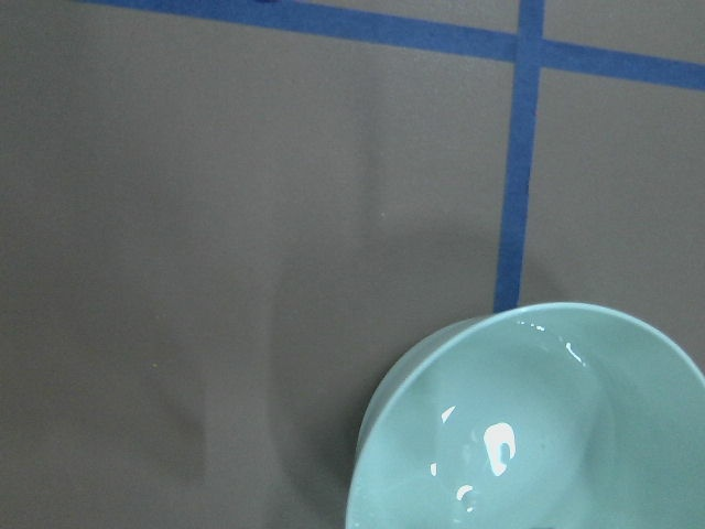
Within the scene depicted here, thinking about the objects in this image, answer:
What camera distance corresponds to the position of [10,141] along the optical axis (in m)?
0.16

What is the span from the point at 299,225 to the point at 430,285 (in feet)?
0.17

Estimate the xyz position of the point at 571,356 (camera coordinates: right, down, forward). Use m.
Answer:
(0.078, 0.032, 0.183)

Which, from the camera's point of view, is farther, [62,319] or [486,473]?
[486,473]

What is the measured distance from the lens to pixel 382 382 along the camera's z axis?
172 mm

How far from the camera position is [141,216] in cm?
16.5

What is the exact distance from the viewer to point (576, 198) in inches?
7.44

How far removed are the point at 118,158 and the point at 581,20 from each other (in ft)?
0.55

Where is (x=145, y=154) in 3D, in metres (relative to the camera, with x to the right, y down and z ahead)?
(-0.066, -0.036, 0.164)

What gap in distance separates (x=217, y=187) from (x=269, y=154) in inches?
0.80

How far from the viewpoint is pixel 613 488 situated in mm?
181

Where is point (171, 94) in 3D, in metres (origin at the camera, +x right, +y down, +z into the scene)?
(-0.058, -0.055, 0.163)

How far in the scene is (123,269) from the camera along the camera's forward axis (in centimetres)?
16.5

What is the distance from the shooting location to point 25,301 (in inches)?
6.34

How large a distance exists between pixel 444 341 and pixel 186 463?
9.8cm

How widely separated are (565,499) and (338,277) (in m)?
0.12

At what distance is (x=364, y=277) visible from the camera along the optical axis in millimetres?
178

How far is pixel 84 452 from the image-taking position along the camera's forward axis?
167 mm

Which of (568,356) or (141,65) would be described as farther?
(568,356)
